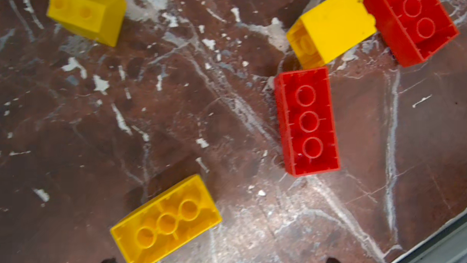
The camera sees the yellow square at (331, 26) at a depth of 160 millimeters.
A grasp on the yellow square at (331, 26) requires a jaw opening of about 32 millimeters.
